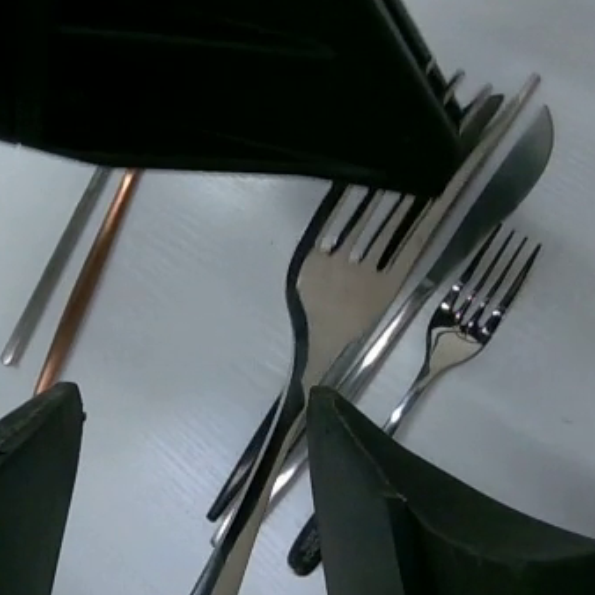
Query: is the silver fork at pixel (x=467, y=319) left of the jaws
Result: Nope.
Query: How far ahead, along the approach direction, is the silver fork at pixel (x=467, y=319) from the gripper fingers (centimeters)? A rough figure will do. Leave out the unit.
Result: 9
